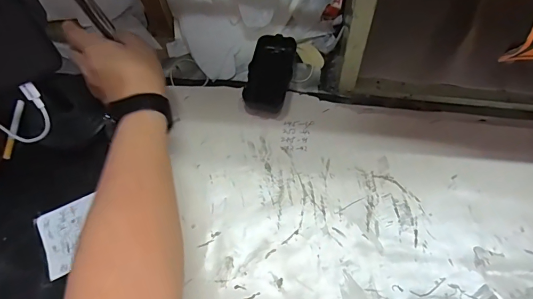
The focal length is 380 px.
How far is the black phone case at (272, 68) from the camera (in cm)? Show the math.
Edges: (279, 34), (261, 111)
Actual span: about 10.0 cm
Apparent span = sqrt((279 - 261)^2 + (111 - 34)^2) = 79 px
Distance from the camera = focal length * actual span / apparent span = 380 * 10.0 / 79 = 48.1 cm
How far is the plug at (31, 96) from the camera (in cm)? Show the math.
Edges: (24, 83), (41, 107)
Actual span: about 2.6 cm
Apparent span = sqrt((41 - 24)^2 + (107 - 83)^2) = 29 px
Distance from the camera = focal length * actual span / apparent span = 380 * 2.6 / 29 = 34.1 cm
